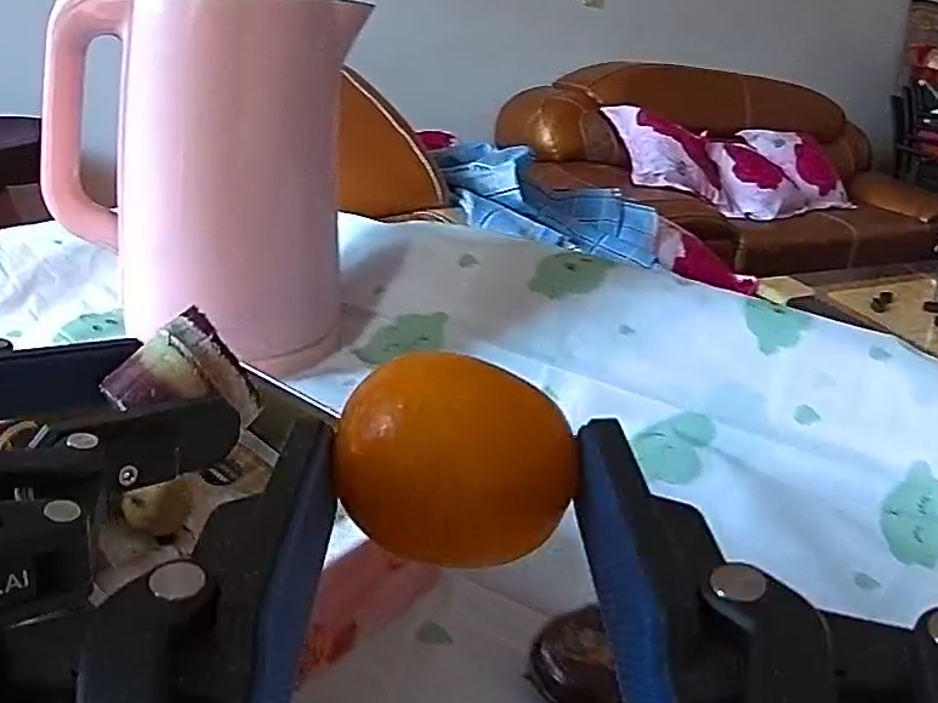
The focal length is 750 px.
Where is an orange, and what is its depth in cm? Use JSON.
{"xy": [452, 453], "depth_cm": 10.6}
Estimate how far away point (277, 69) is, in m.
0.38
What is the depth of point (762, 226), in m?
2.46
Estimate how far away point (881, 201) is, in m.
3.02
